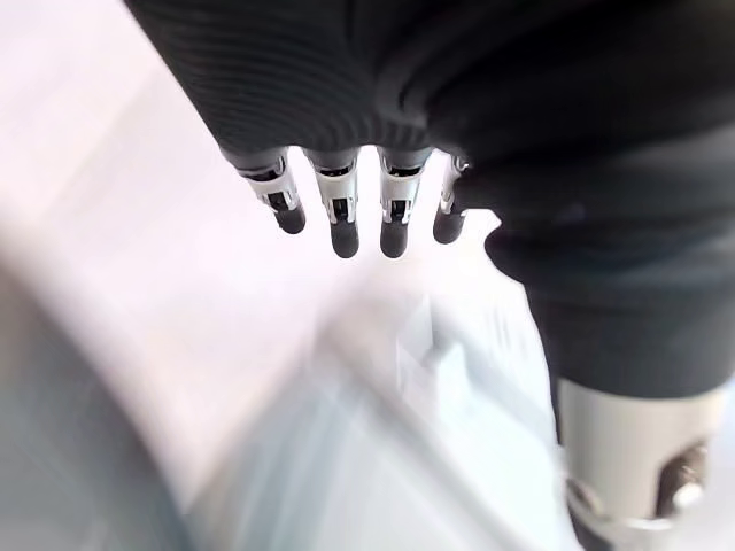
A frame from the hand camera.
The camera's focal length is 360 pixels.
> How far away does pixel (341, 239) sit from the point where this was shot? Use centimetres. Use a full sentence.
The range from the camera to pixel (341, 239) is 16.2 cm.
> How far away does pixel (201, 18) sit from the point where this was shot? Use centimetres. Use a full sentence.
The range from the camera to pixel (201, 18) is 6.1 cm.
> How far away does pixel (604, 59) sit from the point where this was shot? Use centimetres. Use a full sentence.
The range from the camera to pixel (604, 59) is 4.6 cm.
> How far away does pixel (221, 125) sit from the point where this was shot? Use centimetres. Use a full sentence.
The range from the camera to pixel (221, 125) is 8.5 cm.
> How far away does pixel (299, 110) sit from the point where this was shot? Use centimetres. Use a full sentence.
The range from the camera to pixel (299, 110) is 7.6 cm.
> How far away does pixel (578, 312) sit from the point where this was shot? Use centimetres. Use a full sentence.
The range from the camera to pixel (578, 312) is 6.3 cm.
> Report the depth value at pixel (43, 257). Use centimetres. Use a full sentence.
The camera's distance to pixel (43, 257) comes out to 17.8 cm.
